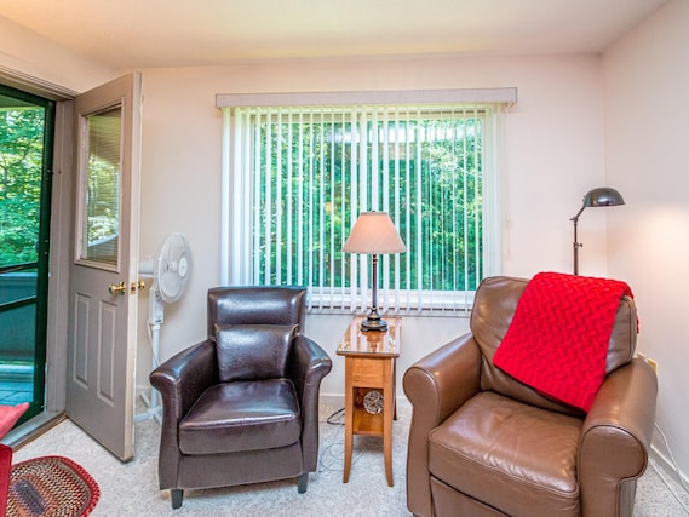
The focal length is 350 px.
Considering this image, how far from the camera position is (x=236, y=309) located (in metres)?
2.07

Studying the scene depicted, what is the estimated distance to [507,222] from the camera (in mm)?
2338

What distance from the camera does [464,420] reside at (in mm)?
1394

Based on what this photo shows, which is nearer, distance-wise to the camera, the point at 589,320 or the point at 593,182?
the point at 589,320

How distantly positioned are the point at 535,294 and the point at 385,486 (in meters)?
1.17

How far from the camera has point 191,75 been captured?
8.23 feet

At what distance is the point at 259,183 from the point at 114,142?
86 centimetres

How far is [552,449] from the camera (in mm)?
1209

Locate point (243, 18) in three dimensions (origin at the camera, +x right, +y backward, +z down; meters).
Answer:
(-0.55, -1.92, -1.31)

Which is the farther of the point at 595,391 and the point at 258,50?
the point at 258,50

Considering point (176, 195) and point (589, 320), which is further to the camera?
point (176, 195)

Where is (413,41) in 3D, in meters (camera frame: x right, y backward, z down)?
(0.42, -2.14, -1.32)

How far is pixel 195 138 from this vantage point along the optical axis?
251 centimetres

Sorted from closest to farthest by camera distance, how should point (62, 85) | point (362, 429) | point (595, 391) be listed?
point (595, 391), point (362, 429), point (62, 85)

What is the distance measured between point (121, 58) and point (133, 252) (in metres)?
1.48

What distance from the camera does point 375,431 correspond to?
5.88 ft

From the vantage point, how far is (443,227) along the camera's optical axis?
2.32 meters

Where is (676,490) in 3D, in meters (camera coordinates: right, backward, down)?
(1.56, -1.64, 1.09)

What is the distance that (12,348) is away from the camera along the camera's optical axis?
212cm

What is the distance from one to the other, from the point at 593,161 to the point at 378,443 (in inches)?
88.1

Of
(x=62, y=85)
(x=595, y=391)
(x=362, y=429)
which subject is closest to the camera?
(x=595, y=391)

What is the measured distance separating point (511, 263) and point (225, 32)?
7.49 feet

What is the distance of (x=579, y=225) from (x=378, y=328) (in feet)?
4.97
